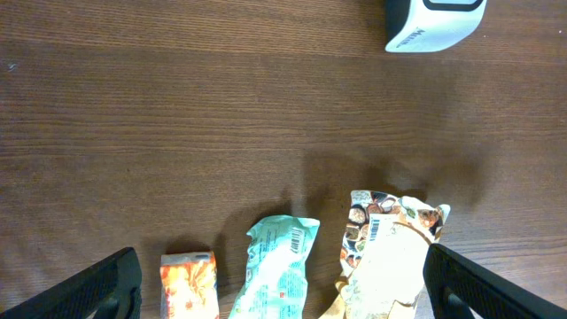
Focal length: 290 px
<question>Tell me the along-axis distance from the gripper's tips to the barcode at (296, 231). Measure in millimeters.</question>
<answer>156 mm</answer>
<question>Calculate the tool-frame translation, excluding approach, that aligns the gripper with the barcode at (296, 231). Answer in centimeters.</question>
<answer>1.2 cm right and 11.8 cm down</answer>
